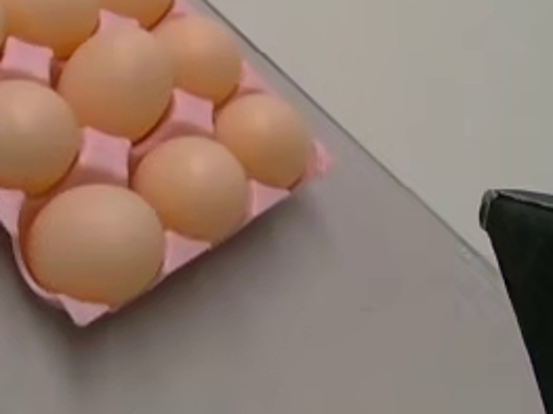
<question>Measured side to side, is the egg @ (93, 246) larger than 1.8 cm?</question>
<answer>Yes</answer>
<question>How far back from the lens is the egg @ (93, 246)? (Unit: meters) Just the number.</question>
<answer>0.248</answer>
